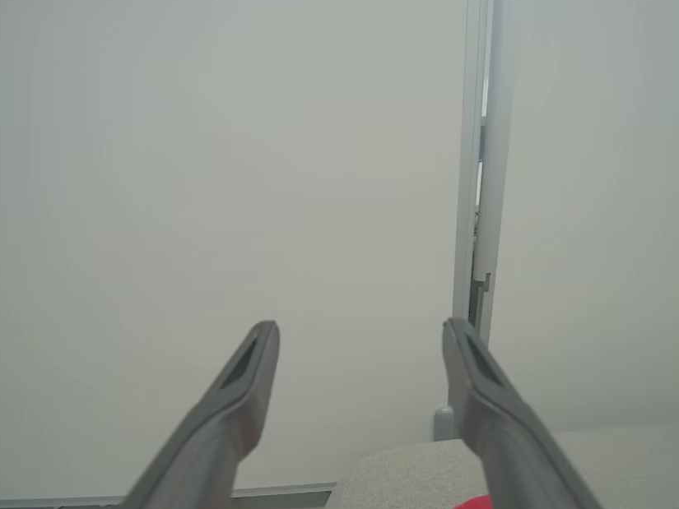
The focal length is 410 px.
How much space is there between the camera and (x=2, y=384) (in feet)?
2.329

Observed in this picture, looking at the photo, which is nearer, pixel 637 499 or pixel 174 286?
pixel 637 499

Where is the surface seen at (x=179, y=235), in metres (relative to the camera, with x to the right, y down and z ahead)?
(-0.253, -0.029, 0.656)

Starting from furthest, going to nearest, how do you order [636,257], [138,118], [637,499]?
[636,257], [138,118], [637,499]

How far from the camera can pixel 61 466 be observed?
76.3 centimetres

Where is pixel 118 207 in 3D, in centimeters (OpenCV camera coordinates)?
(-33.9, -7.2, 63.9)

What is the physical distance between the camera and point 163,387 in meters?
0.728

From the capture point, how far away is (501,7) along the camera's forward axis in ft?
1.934

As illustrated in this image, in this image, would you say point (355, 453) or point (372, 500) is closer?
point (372, 500)

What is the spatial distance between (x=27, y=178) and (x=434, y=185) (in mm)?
621

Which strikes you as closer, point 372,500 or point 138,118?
point 372,500

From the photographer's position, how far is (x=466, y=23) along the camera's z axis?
59.7 centimetres

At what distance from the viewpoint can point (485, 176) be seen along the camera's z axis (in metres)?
0.663

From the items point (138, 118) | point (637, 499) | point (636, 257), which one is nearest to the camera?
point (637, 499)

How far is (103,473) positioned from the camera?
2.529 ft

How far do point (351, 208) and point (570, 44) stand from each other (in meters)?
0.413

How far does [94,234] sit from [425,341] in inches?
22.62

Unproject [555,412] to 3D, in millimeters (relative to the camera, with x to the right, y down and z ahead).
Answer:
(428, 314, 785)

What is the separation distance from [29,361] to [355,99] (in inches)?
27.43

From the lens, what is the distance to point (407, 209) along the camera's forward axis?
665 millimetres

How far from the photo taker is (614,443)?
17.66 inches

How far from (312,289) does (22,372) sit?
519 mm

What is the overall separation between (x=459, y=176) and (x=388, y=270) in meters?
0.193
